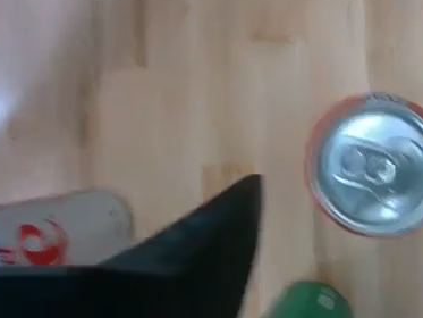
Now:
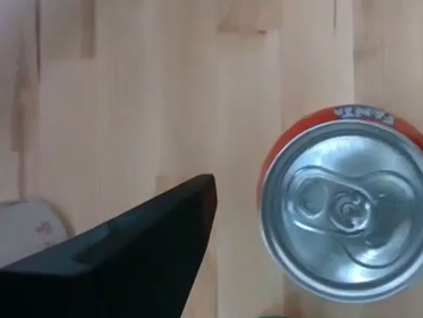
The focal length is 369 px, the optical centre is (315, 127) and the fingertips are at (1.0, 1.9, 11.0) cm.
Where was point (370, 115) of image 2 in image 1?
[388, 99]
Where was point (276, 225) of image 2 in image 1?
[325, 183]
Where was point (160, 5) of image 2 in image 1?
[201, 21]
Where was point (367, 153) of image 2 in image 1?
[389, 126]
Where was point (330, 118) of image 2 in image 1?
[359, 101]
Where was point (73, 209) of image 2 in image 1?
[133, 195]
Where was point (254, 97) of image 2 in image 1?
[285, 94]
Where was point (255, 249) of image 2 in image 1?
[295, 219]
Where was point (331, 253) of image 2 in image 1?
[366, 201]
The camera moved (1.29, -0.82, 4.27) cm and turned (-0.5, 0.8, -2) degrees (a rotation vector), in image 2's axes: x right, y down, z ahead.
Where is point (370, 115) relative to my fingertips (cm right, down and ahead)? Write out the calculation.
In image 1: (388, 99)
Lens distortion: small
With the camera's turn undone = (388, 99) rotated by (0.5, -0.8, 2) degrees = (384, 98)
Parallax in y = 98 - 115 = -17 px
Pixels from centre = 98 - 127 = -29 px
Depth = (focal length * move down - pixels from centre * move ahead) / parallax = (369 * (-0.82) - (-29) * 4.27) / (-17) = (-302.58 - (-123.83)) / (-17) = -178.75 / (-17) = 10.5 cm
Right of the camera = (x - centre x) * depth / focal length = (370 - 315) * 10.5 / 369 = 1.6 cm
Down from the camera = (y - centre y) * depth / focal length = (115 - 127) * 10.5 / 369 = -0.3 cm
From the fingertips = (right, down, depth) - fingertips = (1.6, -0.3, 10.5) - (1.0, 1.9, 11.0) = (0.6, -2.2, -0.5) cm
If I closed now, would that point be between the fingertips? no
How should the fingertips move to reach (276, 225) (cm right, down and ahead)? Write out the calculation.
In image 1: (325, 183)
Lens distortion: small
With the camera's turn undone = (325, 183) rotated by (0.5, -0.8, 2) degrees = (318, 180)
Parallax in y = 180 - 225 = -45 px
Pixels from centre = 180 - 127 = 53 px
Depth = (focal length * move down - pixels from centre * move ahead) / parallax = (369 * (-0.82) - 53 * 4.27) / (-45) = (-302.58 - 226.31) / (-45) = -528.89 / (-45) = 11.8 cm
Right of the camera = (x - centre x) * depth / focal length = (276 - 315) * 11.8 / 369 = -1.2 cm
Down from the camera = (y - centre y) * depth / focal length = (225 - 127) * 11.8 / 369 = 3.1 cm
From the fingertips = (right, down, depth) - fingertips = (-1.2, 3.1, 11.8) - (1.0, 1.9, 11.0) = (-2.2, 1.2, 0.8) cm
If I closed now, would that point be between the fingertips? maybe
